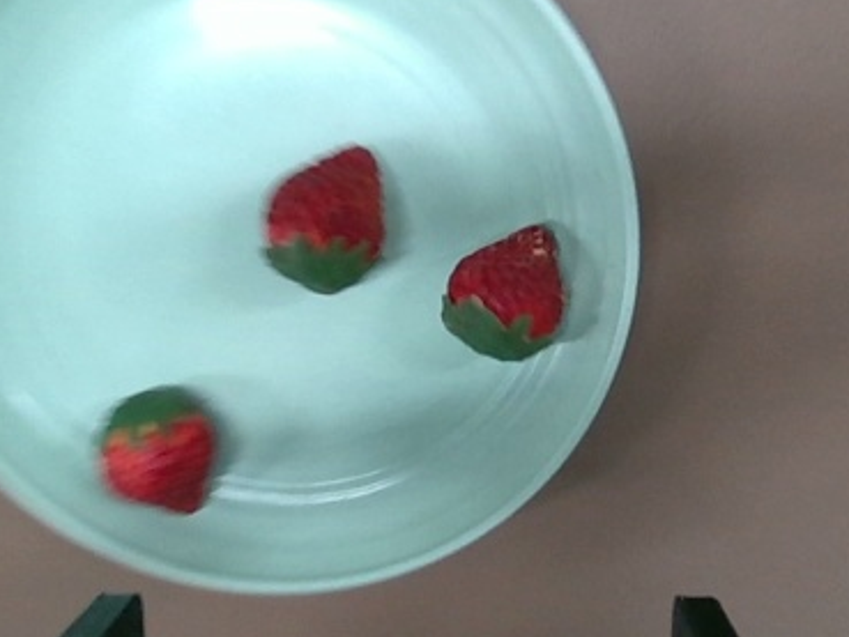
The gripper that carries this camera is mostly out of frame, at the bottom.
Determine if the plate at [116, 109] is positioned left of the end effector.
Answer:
yes
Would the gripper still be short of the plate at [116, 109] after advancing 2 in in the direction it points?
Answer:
yes
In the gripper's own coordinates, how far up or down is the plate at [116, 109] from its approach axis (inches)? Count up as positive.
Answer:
4.0
